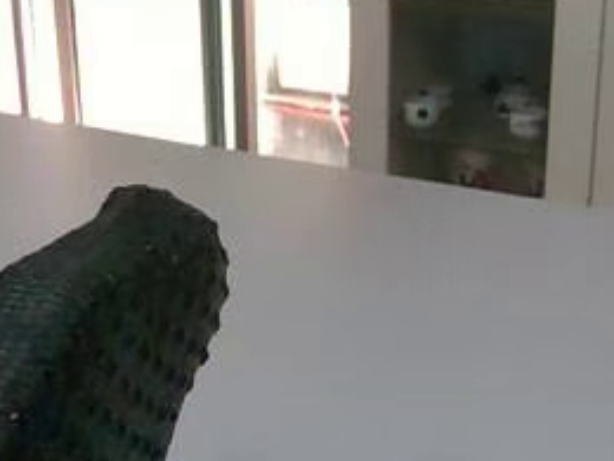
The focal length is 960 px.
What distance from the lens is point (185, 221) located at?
0.344ft

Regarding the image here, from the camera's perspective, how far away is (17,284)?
8.1cm

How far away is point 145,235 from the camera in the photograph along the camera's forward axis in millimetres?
96

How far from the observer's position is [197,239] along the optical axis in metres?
0.10

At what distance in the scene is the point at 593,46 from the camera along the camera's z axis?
3.476ft

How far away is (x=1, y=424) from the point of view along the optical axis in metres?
0.07

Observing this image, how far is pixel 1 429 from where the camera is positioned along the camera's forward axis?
2.68 inches

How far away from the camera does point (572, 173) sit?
1.12 m
